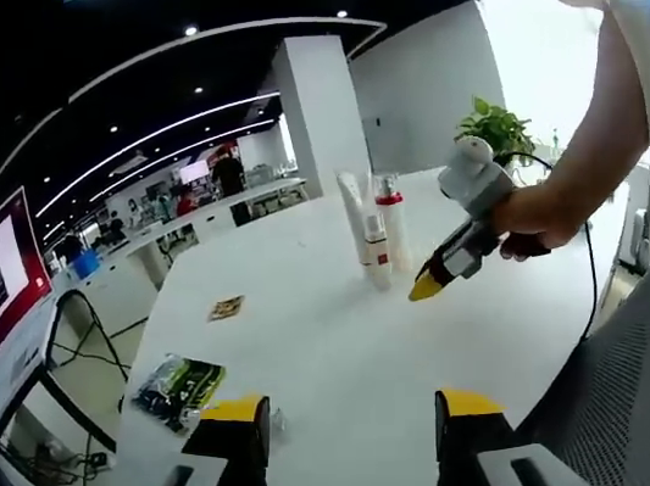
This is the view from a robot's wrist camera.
distance camera to the spot at pixel column 285, row 78 (m) ... 2.49
the spot at pixel column 161, row 381 depth (m) ... 0.28
measured depth of the spot at pixel column 445, row 414 (m) ... 0.07
